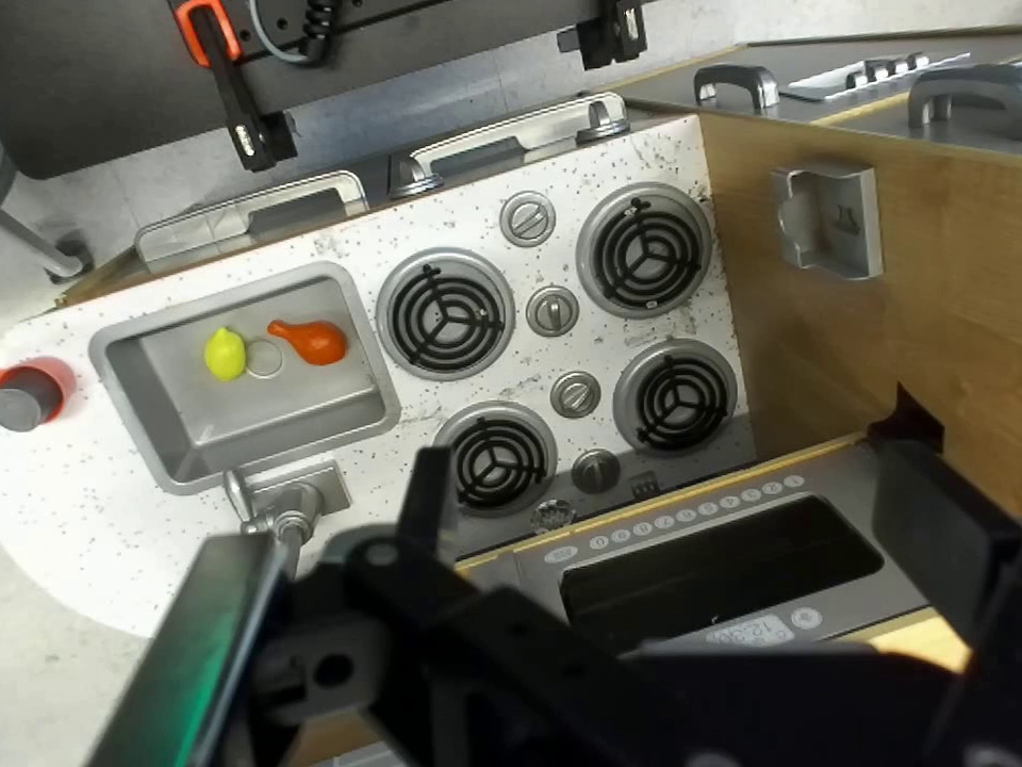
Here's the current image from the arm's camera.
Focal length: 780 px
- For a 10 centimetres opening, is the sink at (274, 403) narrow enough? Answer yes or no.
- no
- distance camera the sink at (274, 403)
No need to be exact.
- 82 centimetres from the camera.
